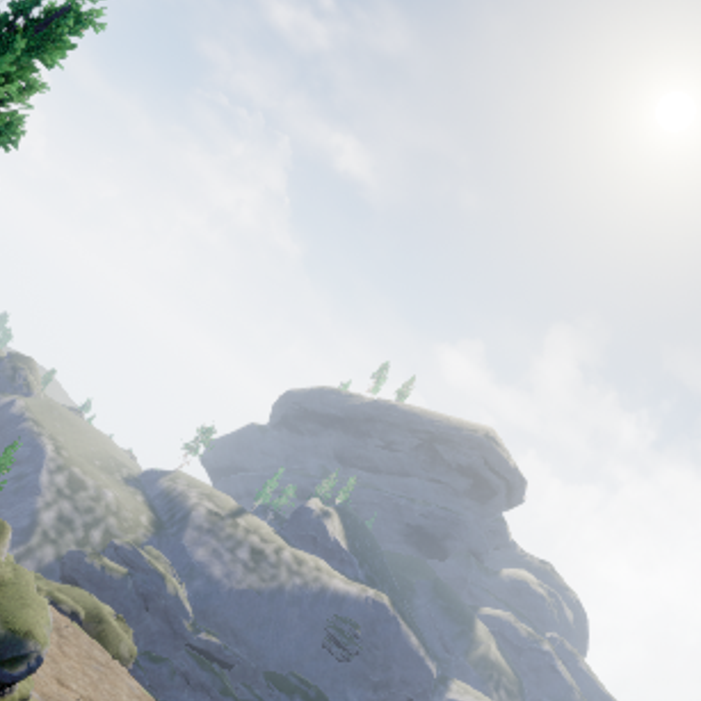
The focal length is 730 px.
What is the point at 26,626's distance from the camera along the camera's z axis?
4047 centimetres

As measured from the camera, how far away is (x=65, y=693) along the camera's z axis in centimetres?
5595

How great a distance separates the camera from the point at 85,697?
5782 cm

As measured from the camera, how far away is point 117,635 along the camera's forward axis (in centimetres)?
7298

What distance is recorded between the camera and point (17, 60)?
8330mm

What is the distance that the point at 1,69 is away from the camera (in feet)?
26.1

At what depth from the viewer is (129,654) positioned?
72518 millimetres

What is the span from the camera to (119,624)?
7634 centimetres
